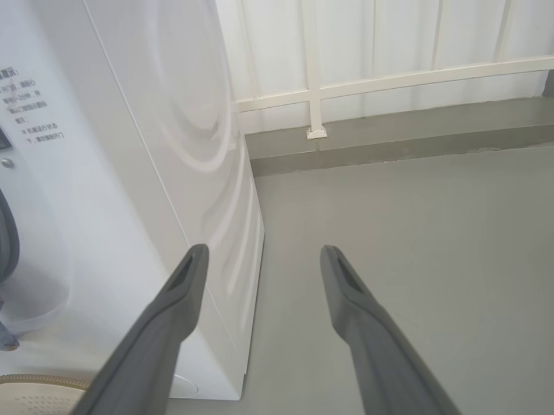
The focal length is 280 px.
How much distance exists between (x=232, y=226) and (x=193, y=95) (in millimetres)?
214

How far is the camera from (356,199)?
88.6 cm

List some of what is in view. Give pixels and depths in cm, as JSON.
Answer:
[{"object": "railing", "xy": [408, 78], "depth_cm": 101.1}]

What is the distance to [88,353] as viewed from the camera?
13.76 inches

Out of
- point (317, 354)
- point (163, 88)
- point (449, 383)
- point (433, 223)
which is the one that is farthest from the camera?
point (433, 223)

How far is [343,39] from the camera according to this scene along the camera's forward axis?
0.991 m

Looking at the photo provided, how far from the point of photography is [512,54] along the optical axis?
984 millimetres

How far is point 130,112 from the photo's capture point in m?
0.223

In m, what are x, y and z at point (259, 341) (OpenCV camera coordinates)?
(-0.034, 0.263, 0.531)

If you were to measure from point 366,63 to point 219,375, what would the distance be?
1047 mm

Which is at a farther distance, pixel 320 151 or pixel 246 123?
pixel 246 123

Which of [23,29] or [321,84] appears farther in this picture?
[321,84]

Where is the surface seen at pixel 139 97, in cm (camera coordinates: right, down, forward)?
(-11.6, -9.3, 23.9)

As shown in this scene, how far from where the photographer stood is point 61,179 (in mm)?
198

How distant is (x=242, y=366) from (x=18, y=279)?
344 mm

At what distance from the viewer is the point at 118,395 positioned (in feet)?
0.164

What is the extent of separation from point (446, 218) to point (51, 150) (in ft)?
2.639

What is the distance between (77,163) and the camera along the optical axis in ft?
0.623
